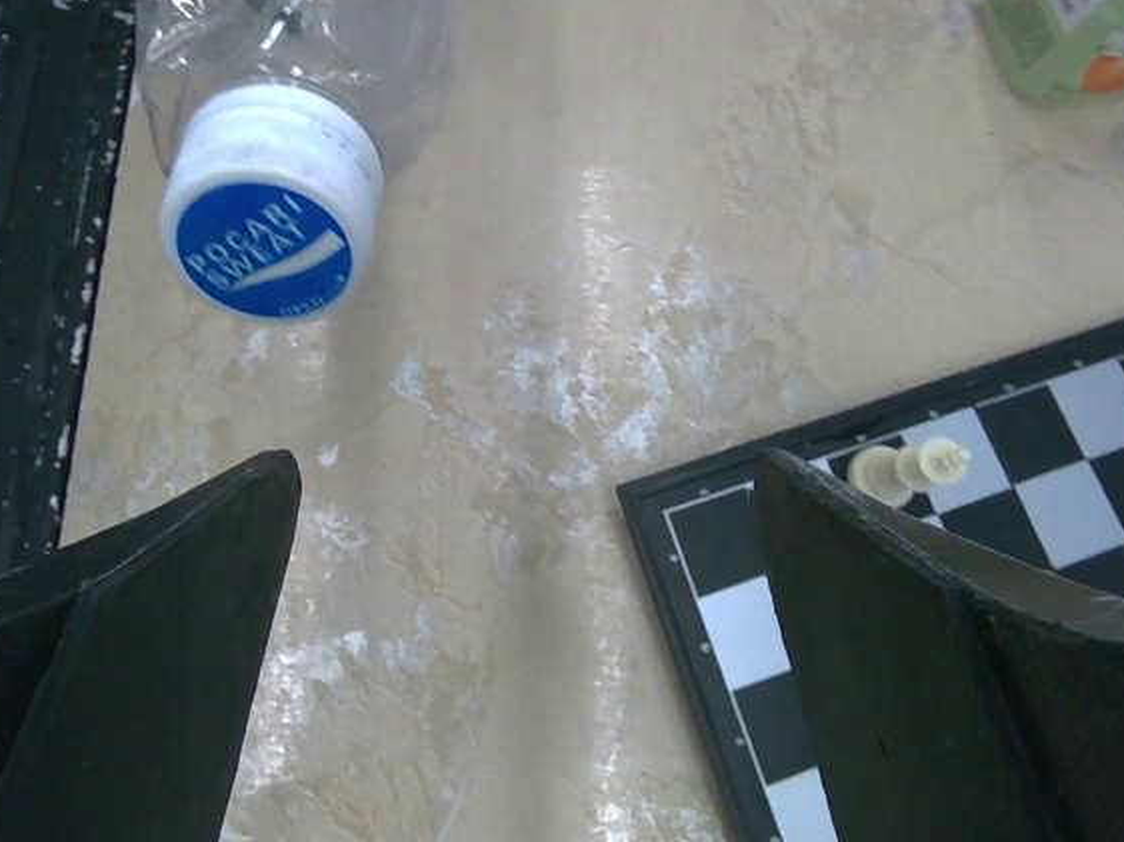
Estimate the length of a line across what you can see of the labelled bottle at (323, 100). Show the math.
Physical span ≈ 5.6 cm
Edges: (143, 100), (445, 100)
Span in pixels = 445 − 143 = 302 px
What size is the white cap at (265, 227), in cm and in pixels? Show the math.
Physical span ≈ 3.4 cm
Edges: (244, 315), (301, 88)
Span in pixels = √((301 − 244)² + (315 − 88)²) = 234 px
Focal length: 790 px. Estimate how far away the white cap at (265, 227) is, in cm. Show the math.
Distance from the camera = focal length × physical span ÷ span in pixels = 790 × 3.4 ÷ 234 = 11.5 cm
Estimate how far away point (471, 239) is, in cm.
36.4
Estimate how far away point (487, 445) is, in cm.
33.9
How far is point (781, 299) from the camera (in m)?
0.36
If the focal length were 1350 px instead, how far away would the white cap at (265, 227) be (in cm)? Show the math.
Distance from the camera = focal length × physical span ÷ span in pixels = 1350 × 3.4 ÷ 234 = 19.6 cm
